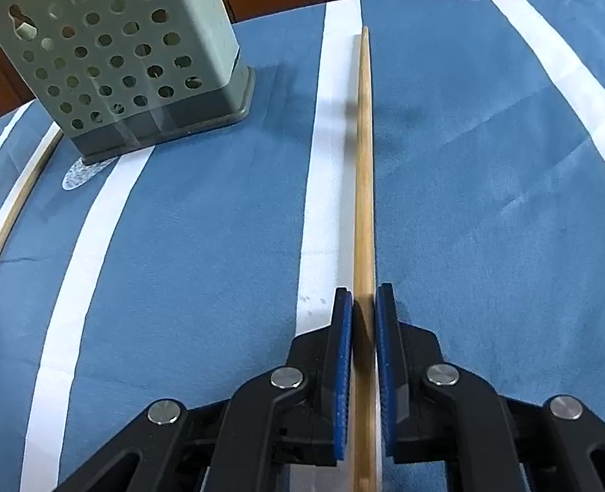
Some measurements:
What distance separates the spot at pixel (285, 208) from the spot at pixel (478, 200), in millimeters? I get 77 millimeters.
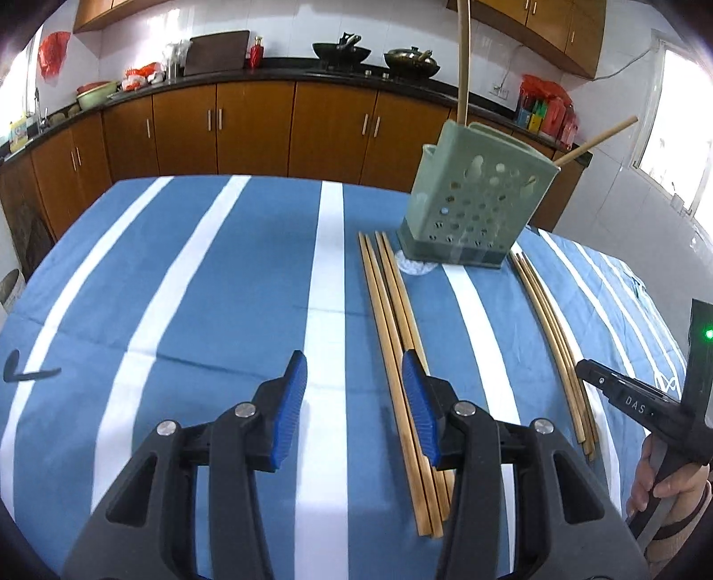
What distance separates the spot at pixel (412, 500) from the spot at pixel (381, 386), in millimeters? I get 76 millimeters.
